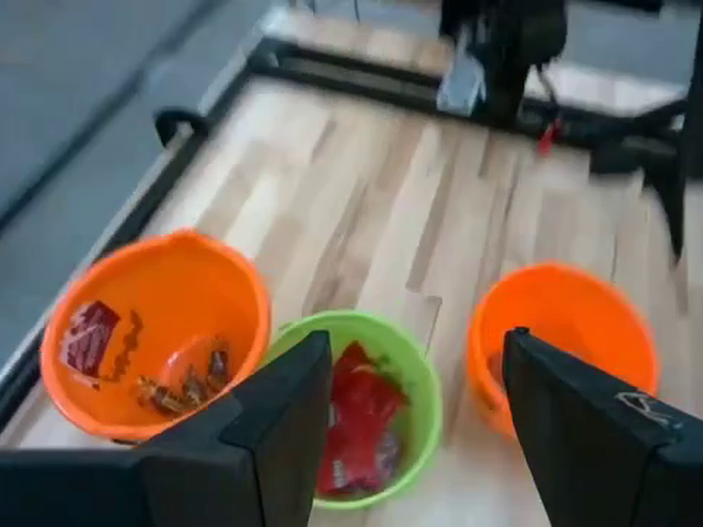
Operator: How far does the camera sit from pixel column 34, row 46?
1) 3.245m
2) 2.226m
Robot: 2
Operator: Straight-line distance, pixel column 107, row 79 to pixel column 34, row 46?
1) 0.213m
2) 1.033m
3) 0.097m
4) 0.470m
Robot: 4
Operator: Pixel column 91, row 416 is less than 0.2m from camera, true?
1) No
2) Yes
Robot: 1
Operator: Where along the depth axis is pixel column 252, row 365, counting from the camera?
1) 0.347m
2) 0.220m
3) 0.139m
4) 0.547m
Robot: 1
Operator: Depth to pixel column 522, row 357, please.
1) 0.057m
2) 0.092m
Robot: 2
